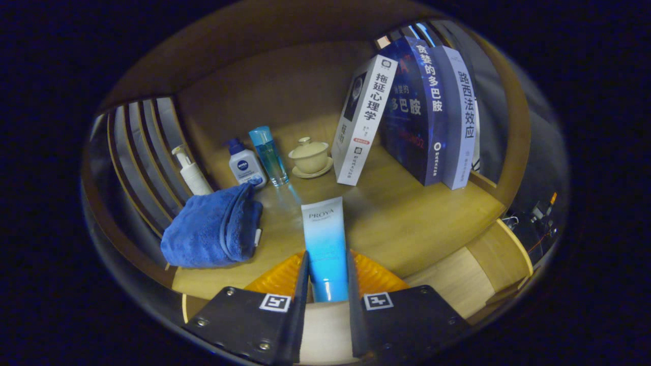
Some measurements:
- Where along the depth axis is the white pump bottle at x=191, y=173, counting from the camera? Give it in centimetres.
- Around 25.9 cm.
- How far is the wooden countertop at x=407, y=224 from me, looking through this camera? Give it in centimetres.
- About 18.3 cm.
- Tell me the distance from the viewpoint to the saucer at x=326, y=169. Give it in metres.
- The depth is 0.321 m.
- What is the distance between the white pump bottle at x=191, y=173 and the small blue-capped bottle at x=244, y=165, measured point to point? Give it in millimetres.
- My estimate is 124 mm.
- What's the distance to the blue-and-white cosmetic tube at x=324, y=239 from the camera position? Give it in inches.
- It's roughly 5.6 in from the lens.
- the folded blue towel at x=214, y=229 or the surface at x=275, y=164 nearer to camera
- The folded blue towel at x=214, y=229 is closer.
